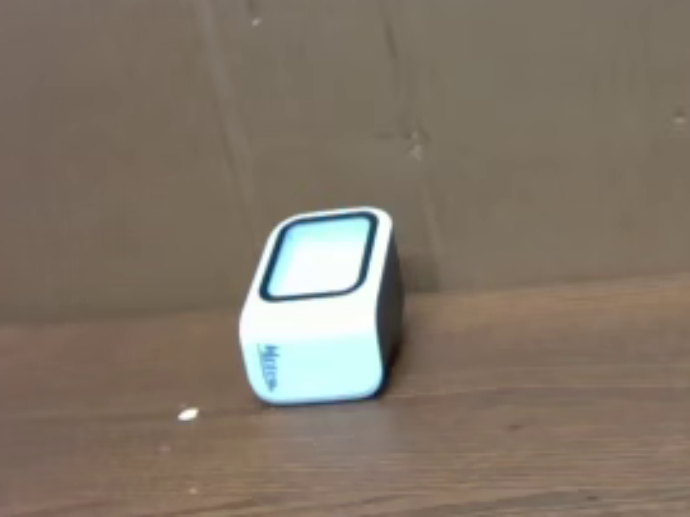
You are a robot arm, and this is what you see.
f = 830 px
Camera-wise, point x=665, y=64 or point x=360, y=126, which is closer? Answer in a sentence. Between point x=665, y=64 and point x=360, y=126, the one that comes first in depth is point x=665, y=64.
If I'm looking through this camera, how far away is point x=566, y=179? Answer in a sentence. The z-distance from the camera to point x=566, y=179 is 0.595 metres.
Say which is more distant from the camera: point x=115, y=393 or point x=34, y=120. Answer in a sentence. From the camera's viewpoint, the farther of point x=115, y=393 and point x=34, y=120 is point x=34, y=120.
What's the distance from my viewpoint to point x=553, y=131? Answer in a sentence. Point x=553, y=131 has a depth from the camera of 0.585 metres.
